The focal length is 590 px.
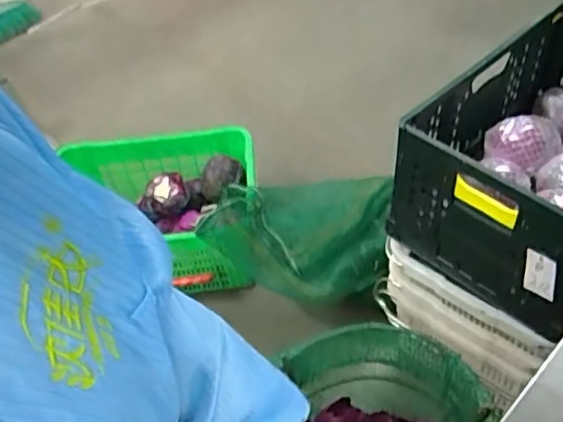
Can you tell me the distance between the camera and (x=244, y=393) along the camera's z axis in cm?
44.4

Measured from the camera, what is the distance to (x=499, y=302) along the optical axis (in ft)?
3.51

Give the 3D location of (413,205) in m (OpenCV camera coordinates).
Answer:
(0.258, -0.010, 1.123)

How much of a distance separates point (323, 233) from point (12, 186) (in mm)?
1310

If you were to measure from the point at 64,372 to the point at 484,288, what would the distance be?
0.97 meters

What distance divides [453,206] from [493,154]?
188 mm

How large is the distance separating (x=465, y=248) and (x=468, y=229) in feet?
0.17

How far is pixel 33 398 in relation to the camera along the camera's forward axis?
0.21m

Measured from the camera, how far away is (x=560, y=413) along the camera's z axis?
60.4cm

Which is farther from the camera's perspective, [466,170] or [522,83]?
[522,83]

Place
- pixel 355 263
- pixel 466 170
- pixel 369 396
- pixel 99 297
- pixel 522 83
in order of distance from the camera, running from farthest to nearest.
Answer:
pixel 355 263, pixel 522 83, pixel 369 396, pixel 466 170, pixel 99 297

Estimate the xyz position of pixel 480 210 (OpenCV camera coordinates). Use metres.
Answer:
(0.343, -0.001, 0.984)

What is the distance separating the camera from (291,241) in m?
1.52

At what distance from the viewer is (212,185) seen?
1.75 m

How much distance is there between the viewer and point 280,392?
0.46 meters

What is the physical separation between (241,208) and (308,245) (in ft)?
0.66

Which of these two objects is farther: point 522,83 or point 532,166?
point 522,83

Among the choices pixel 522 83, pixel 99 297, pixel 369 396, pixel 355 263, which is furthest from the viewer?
pixel 355 263

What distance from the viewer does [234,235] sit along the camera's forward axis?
1517mm

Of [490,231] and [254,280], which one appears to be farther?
[254,280]

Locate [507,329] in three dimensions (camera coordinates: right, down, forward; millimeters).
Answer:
(438, 230, 1100)

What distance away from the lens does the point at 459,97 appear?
113.1 centimetres

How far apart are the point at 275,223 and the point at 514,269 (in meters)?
0.67
